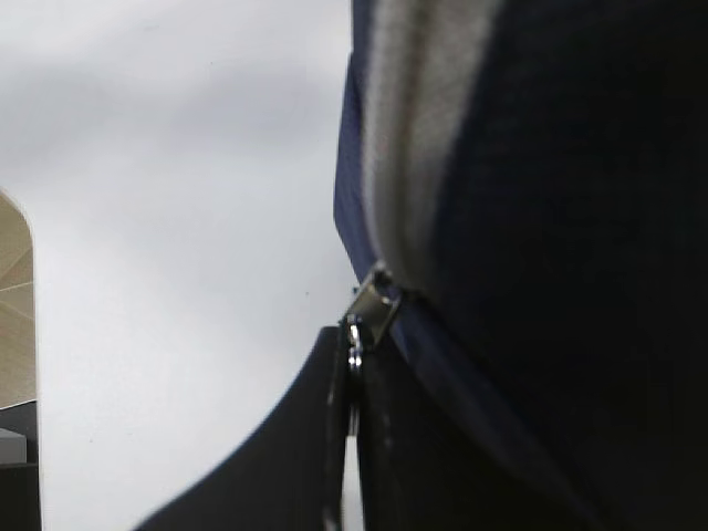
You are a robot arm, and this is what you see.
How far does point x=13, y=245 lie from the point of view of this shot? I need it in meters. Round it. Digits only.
1.21
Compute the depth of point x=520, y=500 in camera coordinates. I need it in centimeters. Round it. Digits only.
6
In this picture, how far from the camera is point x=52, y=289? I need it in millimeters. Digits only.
199
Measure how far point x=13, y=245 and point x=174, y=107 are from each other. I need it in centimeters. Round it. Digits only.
117
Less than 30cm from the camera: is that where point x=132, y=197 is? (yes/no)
yes
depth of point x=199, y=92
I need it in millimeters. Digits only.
254
